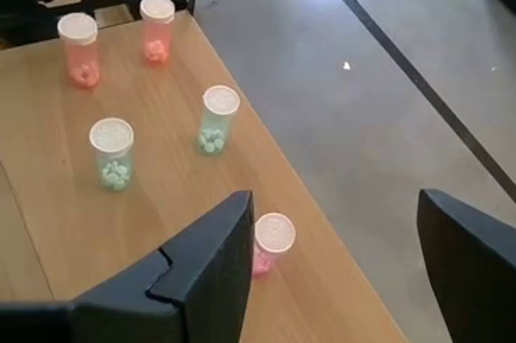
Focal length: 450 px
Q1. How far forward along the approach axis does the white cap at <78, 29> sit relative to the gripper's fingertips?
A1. Approx. 9.4 in.

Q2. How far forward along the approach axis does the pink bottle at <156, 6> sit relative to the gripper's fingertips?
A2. Approx. 11.1 in.

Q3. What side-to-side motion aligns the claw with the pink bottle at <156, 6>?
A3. Best guess: 5.0 in left.

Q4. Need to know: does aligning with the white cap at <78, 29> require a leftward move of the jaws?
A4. yes

